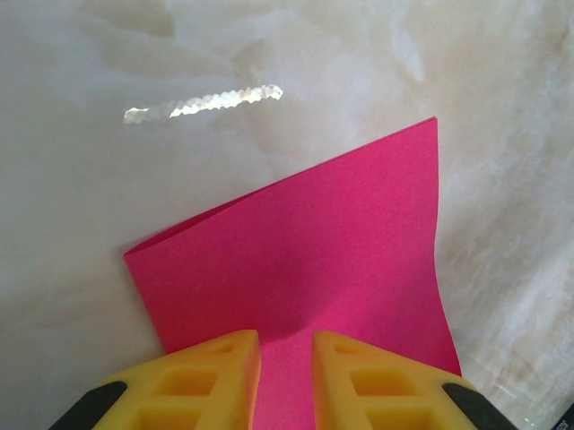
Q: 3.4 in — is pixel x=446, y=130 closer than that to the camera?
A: no
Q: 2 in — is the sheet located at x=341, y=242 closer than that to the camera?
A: no
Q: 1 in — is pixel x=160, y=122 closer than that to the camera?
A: no
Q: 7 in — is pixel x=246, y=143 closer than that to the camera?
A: yes
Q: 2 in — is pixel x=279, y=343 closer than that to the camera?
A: no
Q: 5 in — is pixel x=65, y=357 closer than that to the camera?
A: yes
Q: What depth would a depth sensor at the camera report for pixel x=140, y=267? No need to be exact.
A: 3 in
